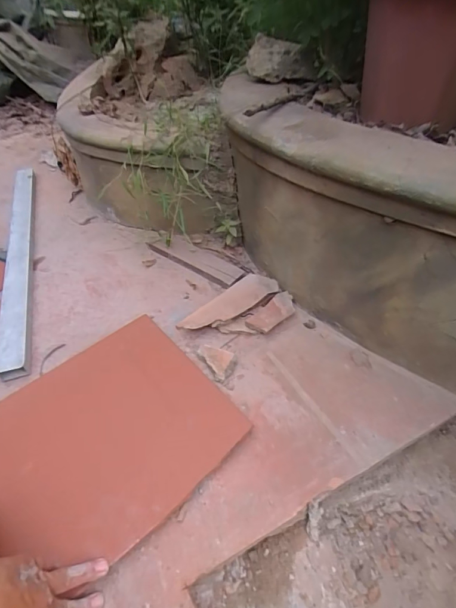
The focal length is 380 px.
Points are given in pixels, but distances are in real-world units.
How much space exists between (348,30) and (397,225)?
1.846 feet

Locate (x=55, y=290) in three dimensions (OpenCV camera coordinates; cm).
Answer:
(-38.0, -3.0, 84.2)

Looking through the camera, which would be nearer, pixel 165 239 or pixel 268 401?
pixel 268 401

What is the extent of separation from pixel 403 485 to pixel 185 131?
29.23 inches

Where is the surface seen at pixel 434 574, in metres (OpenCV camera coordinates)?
(0.260, 0.340, 0.481)

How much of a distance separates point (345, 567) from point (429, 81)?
702 mm

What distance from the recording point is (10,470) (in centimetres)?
54.9

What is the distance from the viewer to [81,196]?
44.29 inches

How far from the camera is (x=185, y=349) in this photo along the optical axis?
27.60 inches

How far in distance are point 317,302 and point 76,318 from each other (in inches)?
18.90

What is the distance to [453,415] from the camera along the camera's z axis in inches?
23.17

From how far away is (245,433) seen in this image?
554 millimetres

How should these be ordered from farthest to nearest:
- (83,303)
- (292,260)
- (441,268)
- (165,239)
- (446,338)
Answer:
(165,239) > (83,303) > (292,260) > (446,338) > (441,268)

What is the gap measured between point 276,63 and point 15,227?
29.66 inches

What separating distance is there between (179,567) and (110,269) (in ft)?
2.033

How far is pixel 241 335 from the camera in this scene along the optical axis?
70.6cm

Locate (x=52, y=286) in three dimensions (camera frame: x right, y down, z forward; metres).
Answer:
(-0.393, -0.038, 0.855)

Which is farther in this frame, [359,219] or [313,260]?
[313,260]

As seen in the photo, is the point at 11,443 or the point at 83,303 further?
the point at 83,303

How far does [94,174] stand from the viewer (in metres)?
0.942

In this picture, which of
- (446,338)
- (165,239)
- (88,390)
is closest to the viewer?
(446,338)

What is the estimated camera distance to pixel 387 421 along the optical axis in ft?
1.896

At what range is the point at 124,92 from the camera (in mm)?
1189
